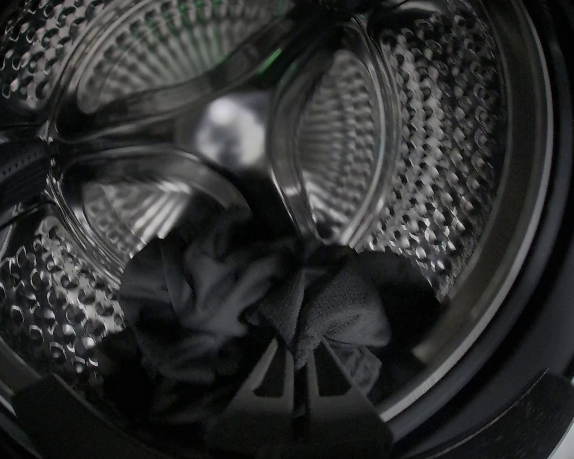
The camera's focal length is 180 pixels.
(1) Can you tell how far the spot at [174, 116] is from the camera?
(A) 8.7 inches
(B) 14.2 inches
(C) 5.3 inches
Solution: (C) 5.3 inches
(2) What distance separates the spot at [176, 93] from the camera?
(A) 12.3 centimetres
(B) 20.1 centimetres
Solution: (A) 12.3 centimetres
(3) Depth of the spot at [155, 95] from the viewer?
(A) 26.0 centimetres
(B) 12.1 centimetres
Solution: (B) 12.1 centimetres
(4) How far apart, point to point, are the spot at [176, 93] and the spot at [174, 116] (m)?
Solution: 0.021 metres
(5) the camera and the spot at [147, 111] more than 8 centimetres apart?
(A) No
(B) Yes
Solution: (B) Yes
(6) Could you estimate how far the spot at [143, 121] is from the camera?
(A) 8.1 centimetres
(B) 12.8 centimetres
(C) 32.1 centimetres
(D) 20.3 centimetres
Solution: (B) 12.8 centimetres
